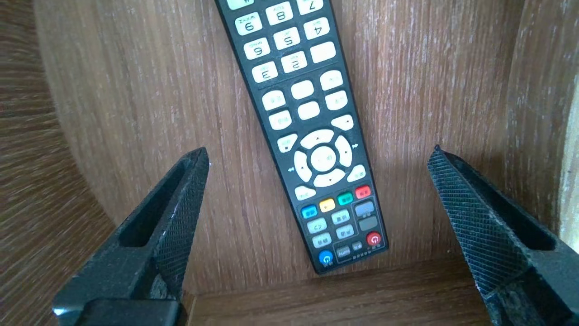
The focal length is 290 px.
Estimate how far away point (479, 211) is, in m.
0.079
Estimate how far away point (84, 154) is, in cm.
15.6
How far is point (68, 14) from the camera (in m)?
0.137
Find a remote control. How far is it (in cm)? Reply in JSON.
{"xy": [282, 32], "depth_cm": 13.1}
